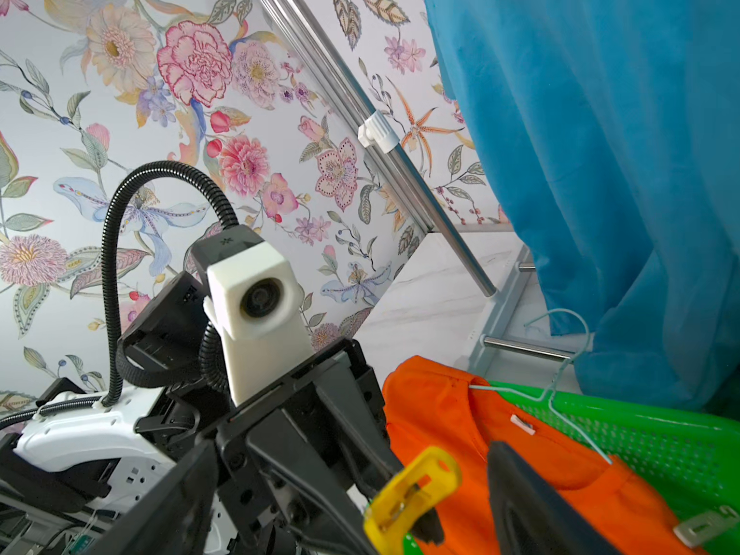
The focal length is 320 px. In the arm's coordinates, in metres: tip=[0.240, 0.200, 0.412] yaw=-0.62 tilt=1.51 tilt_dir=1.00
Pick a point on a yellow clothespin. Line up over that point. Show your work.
Yellow clothespin: pixel (410, 505)
Going straight down, the gripper lands at: (404, 506)
Gap right in the image ≈ 0.000 m
Gap up in the image ≈ 0.001 m
Image right, in the arm's axes = (cos(yaw), sin(yaw)) = (cos(-0.62), sin(-0.62)) = (0.814, -0.581)
Image up, in the arm's axes = (-sin(yaw), cos(yaw)) = (0.581, 0.814)
Move = gap right * image right + gap up * image up = 0.000 * (0.814, -0.581) + 0.001 * (0.581, 0.814) = (0.001, 0.001) m
Goal = tip + move = (0.240, 0.200) + (0.001, 0.001) = (0.241, 0.201) m
Distance to move = sqrt(0.001^2 + 0.001^2) = 0.001 m
Lined up before the move (within 0.02 m)? 0.001 < 0.02, so yes
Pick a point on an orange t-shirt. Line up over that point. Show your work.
Orange t-shirt: pixel (452, 417)
Going straight down, the gripper lands at: (404, 506)
Gap right in the image ≈ -0.061 m (measured parallel to the ground, though from here the point appears right of the landing spot)
Gap up in the image ≈ 0.222 m
Image right, in the arm's axes = (cos(yaw), sin(yaw)) = (cos(-0.62), sin(-0.62)) = (0.814, -0.581)
Image up, in the arm's axes = (-sin(yaw), cos(yaw)) = (0.581, 0.814)
Move = gap right * image right + gap up * image up = -0.061 * (0.814, -0.581) + 0.222 * (0.581, 0.814) = (0.079, 0.216) m
Goal = tip + move = (0.240, 0.200) + (0.079, 0.216) = (0.319, 0.416) m
Distance to move = sqrt(0.079^2 + 0.216^2) = 0.230 m
Lined up before the move (within 0.02 m)? 0.230 >= 0.02, so no
